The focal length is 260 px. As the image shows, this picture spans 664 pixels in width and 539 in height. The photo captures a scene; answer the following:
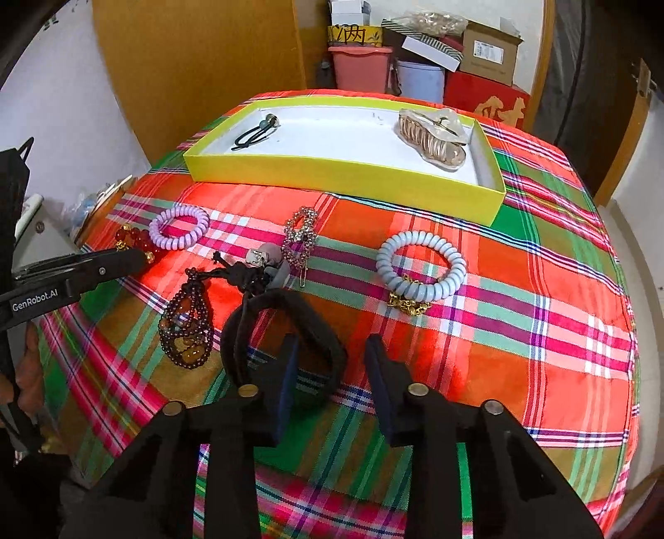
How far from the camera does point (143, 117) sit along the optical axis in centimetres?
66.4

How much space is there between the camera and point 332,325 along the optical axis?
0.440 feet

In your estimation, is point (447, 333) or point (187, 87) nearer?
point (447, 333)

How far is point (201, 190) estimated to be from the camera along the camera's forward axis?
8.42 inches

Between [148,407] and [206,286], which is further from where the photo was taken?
[206,286]

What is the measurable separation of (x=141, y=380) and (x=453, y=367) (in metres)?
0.184

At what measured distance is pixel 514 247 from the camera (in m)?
0.153

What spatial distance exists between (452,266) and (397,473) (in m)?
0.118

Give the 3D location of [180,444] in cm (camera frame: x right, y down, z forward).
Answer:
(-4.3, 4.7, 5.2)

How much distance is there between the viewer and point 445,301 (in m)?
0.136

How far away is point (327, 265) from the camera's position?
15.6 cm

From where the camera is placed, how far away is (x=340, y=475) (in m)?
0.091

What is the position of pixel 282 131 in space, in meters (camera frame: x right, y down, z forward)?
(-0.057, -0.175, 0.264)

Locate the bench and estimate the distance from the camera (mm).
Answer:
[518, 331], 120 mm

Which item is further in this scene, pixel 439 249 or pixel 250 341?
pixel 439 249

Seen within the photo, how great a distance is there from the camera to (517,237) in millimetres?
158

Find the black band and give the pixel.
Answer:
(243, 331)

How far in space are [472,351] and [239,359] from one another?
122 millimetres

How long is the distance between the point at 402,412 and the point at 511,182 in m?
0.251
